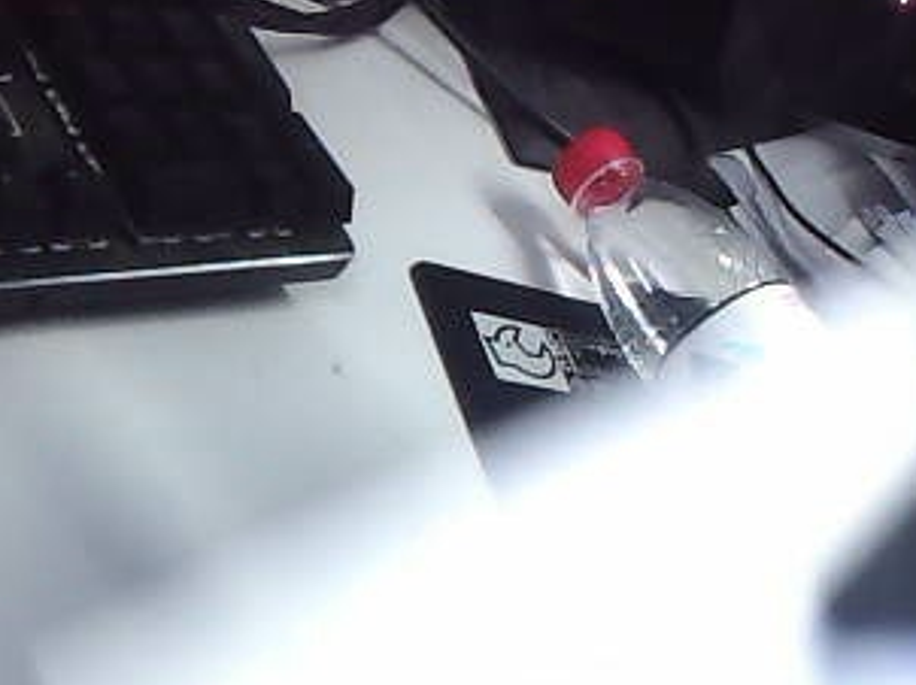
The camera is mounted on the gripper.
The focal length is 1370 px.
Suppose a fan blew on the bottle at column 665, row 250 from the side that faces away from the centre of the picture. Which way would it get pushed, left or right?
=> left
To get rid of the bottle at column 665, row 250 with a single half-width crop, which side should I cut away, right or left?
=> right
